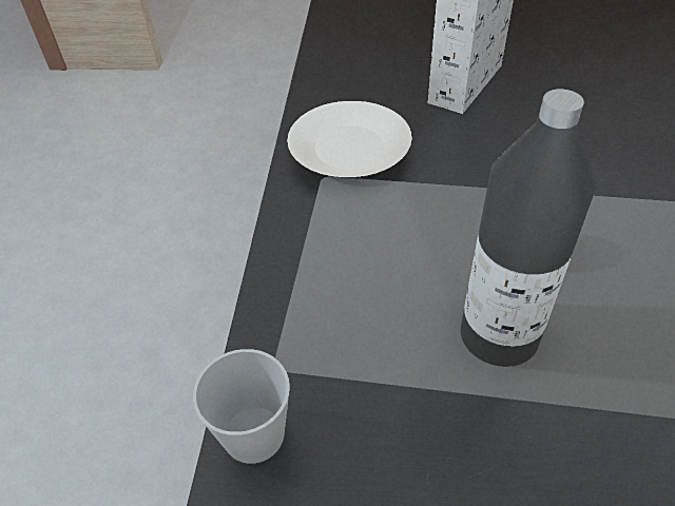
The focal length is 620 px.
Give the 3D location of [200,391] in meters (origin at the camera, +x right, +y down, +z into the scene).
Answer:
(-0.129, 0.131, 0.586)

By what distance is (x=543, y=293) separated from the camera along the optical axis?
23.40 inches

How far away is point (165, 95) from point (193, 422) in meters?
1.467

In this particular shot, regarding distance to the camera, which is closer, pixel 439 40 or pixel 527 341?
pixel 527 341

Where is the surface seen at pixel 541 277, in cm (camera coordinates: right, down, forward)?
(18.6, 2.3, 57.4)

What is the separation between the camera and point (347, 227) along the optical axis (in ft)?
2.747

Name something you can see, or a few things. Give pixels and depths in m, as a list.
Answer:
- bottle (527, 234): 0.536 m
- cup (244, 403): 0.650 m
- plate (349, 138): 0.960 m

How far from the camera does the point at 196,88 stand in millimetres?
2520

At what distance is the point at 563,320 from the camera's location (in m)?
0.723

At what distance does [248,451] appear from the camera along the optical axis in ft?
1.928

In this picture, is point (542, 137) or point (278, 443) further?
point (278, 443)

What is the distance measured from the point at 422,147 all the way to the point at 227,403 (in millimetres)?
505

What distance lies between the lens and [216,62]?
264.6 centimetres

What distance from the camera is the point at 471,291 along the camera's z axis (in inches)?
25.40

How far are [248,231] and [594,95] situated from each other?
1182 millimetres

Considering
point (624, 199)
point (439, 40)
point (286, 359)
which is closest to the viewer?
point (286, 359)

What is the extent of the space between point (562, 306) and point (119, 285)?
1417 millimetres

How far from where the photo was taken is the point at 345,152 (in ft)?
3.078
